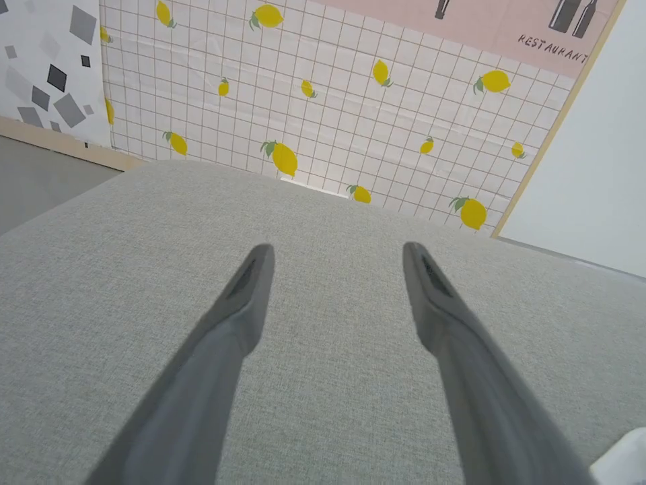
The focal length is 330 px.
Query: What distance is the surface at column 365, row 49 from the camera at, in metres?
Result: 0.804 metres or so.
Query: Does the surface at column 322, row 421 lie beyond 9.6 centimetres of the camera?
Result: yes
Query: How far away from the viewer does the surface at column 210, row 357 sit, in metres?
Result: The camera is 0.071 metres from the surface at column 210, row 357.
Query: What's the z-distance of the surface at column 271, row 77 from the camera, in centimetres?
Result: 87.7 centimetres.
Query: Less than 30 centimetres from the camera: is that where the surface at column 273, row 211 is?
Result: no
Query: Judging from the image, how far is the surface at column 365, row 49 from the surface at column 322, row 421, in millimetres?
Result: 852 millimetres or so.
